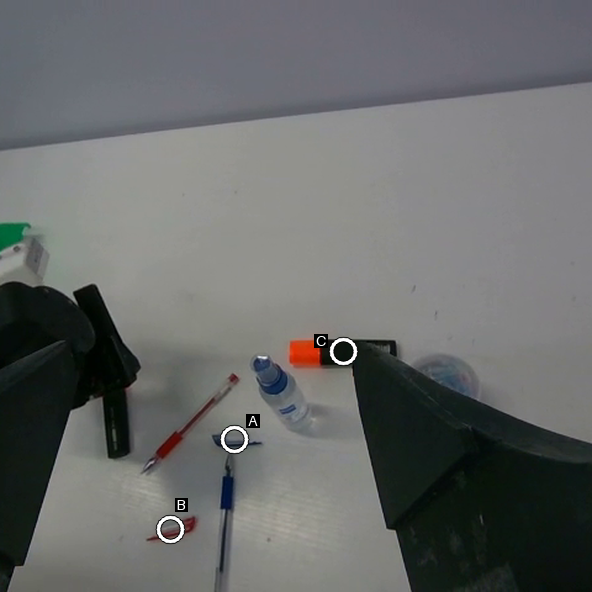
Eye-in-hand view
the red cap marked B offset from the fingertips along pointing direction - 0.040 m
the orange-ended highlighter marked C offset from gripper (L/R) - 0.115 m right
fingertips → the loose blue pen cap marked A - 0.353 m
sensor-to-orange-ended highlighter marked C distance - 0.479 m
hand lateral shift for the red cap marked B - 0.052 m left
